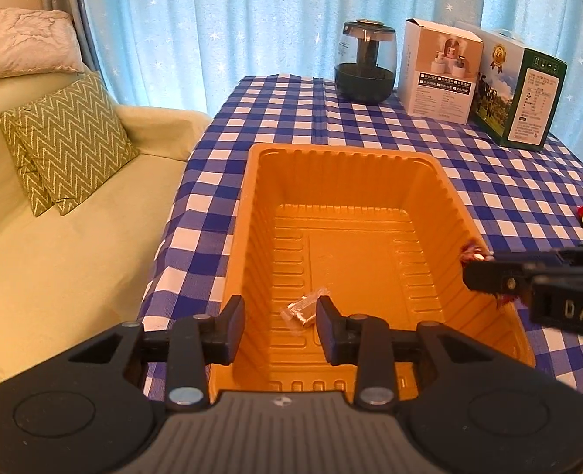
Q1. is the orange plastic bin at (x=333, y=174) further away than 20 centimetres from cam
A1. yes

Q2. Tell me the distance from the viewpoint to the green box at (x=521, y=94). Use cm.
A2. 44.4 centimetres

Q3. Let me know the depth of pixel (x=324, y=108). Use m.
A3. 0.585 metres

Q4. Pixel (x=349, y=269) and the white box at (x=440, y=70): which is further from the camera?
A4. the white box at (x=440, y=70)

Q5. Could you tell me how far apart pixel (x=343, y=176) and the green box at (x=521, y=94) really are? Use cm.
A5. 42.2 centimetres

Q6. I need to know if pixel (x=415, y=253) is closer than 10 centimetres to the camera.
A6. no

